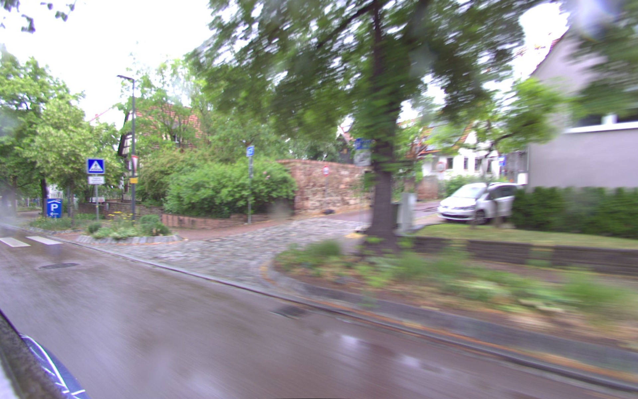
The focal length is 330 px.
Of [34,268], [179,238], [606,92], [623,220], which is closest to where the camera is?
[606,92]

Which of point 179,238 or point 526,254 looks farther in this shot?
point 179,238

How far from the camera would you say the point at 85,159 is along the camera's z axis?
1634 cm

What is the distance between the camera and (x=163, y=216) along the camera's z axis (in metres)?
19.1

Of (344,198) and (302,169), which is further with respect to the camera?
(344,198)

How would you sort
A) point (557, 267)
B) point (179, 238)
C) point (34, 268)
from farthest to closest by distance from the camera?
point (179, 238) → point (34, 268) → point (557, 267)

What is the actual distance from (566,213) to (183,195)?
1570cm

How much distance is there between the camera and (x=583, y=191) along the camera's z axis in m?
9.63

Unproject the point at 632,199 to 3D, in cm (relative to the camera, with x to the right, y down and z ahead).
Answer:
(857, 2, 892)

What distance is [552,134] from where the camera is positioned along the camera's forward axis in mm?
9991

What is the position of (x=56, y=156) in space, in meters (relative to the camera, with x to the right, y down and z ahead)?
(-12.30, -1.96, 15.83)

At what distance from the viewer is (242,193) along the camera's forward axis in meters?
16.4

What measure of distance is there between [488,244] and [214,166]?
14933 millimetres

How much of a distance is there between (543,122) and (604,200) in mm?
2721

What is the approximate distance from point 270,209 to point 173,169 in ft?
21.9

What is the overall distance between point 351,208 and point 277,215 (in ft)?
17.8

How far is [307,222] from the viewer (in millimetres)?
15752

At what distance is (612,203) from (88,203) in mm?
39699

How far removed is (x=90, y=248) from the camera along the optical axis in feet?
37.1

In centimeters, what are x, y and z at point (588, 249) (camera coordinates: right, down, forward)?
(513, 93, 619)

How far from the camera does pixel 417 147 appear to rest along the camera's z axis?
1028 inches

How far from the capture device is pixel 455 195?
1556 centimetres

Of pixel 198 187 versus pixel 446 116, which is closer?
pixel 446 116
